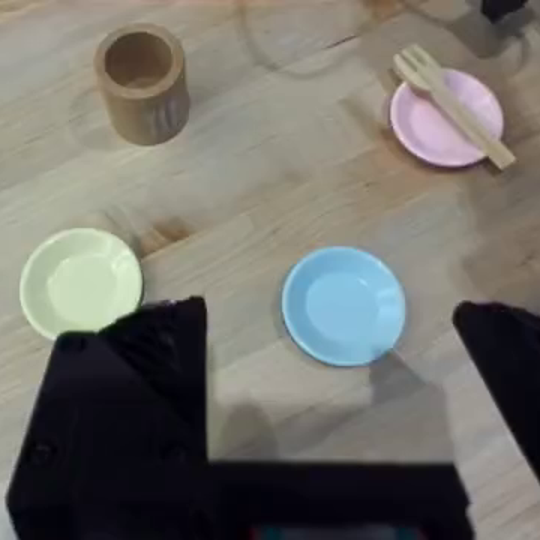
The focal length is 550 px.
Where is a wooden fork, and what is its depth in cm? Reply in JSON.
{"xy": [458, 105], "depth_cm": 38.6}
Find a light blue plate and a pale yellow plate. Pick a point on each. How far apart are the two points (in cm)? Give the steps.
Light blue plate: pixel (342, 303), depth ≈ 35.8 cm
Pale yellow plate: pixel (81, 282), depth ≈ 36.3 cm
Gap in the image plane ≈ 17.3 cm
Depth gap = 36.3 − 35.8 = 0.5 cm
Total distance = √(gap in the image plane² + depth gap²) = √(17.3² + 0.5²) = 17.3 cm
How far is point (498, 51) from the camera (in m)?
0.419
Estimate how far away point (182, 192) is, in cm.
38.6
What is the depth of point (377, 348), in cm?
34.5
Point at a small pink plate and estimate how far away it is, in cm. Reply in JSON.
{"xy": [423, 128], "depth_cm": 39.5}
